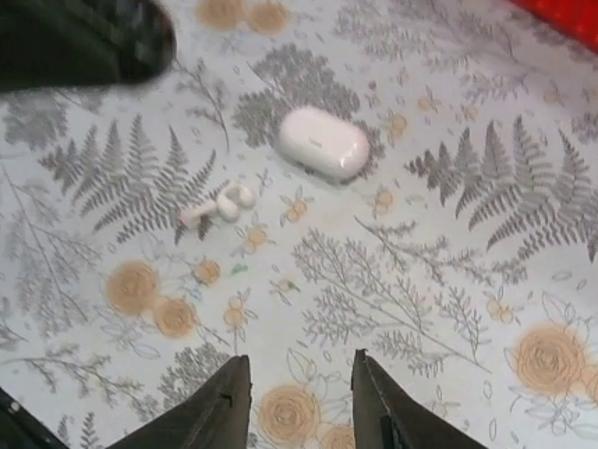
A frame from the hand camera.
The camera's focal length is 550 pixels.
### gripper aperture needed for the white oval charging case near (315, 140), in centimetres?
3.9 cm or so.

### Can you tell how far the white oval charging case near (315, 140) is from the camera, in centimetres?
That's 37.8 cm.

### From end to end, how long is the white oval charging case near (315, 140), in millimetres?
65 mm.

